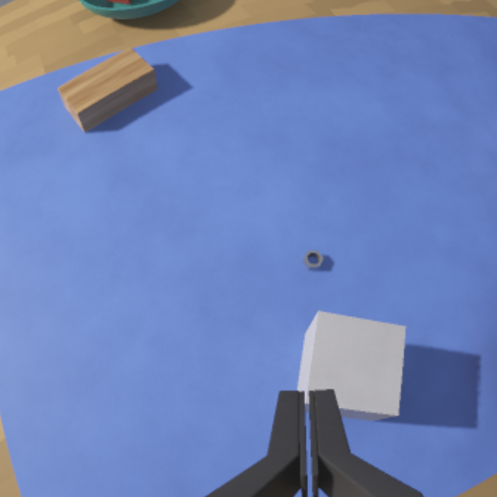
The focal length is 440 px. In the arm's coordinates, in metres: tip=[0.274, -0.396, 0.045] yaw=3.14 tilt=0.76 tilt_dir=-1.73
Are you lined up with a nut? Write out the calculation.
Nut: pixel (314, 255)
Where the gripper would land if lowered straight down: (277, 424)
Offset right in the picture: about 0.022 m
Offset up in the picture: about 0.091 m
Picture right, in the arm's axes = (cos(yaw), sin(yaw)) = (cos(3.14), sin(3.14)) = (-1.000, 0.002)
Picture up, in the arm's axes = (-sin(yaw), cos(yaw)) = (-0.002, -1.000)
Move = offset right * picture right + offset up * picture up = 0.022 * (-1.000, 0.002) + 0.091 * (-0.002, -1.000) = (-0.022, -0.091) m
Goal = tip + move = (0.274, -0.396) + (-0.022, -0.091) = (0.252, -0.487) m
Distance to move = sqrt((-0.022)^2 + (-0.091)^2) = 0.094 m
Lined up (within 0.02 m)? 0.094 >= 0.02, so no
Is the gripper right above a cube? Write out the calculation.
Cube: pixel (354, 364)
Where the gripper would land if lowered straight down: (277, 424)
Offset right in the picture: about 0.031 m
Offset up in the picture: about 0.023 m
Picture right, in the arm's axes = (cos(yaw), sin(yaw)) = (cos(3.14), sin(3.14)) = (-1.000, 0.002)
Picture up, in the arm's axes = (-sin(yaw), cos(yaw)) = (-0.002, -1.000)
Move = offset right * picture right + offset up * picture up = 0.031 * (-1.000, 0.002) + 0.023 * (-0.002, -1.000) = (-0.031, -0.023) m
Goal = tip + move = (0.274, -0.396) + (-0.031, -0.023) = (0.243, -0.419) m
Distance to move = sqrt((-0.031)^2 + (-0.023)^2) = 0.039 m
Lined up (within 0.02 m)? 0.039 >= 0.02, so no
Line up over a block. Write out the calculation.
Block: pixel (108, 88)
Where the gripper would land if lowered straight down: (277, 424)
Offset right in the picture: about -0.109 m
Offset up in the picture: about 0.200 m
Picture right, in the arm's axes = (cos(yaw), sin(yaw)) = (cos(3.14), sin(3.14)) = (-1.000, 0.002)
Picture up, in the arm's axes = (-sin(yaw), cos(yaw)) = (-0.002, -1.000)
Move = offset right * picture right + offset up * picture up = -0.109 * (-1.000, 0.002) + 0.200 * (-0.002, -1.000) = (0.109, -0.200) m
Goal = tip + move = (0.274, -0.396) + (0.109, -0.200) = (0.383, -0.596) m
Distance to move = sqrt(0.109^2 + (-0.200)^2) = 0.228 m
Lined up before the move (within 0.02 m)? 0.228 >= 0.02, so no
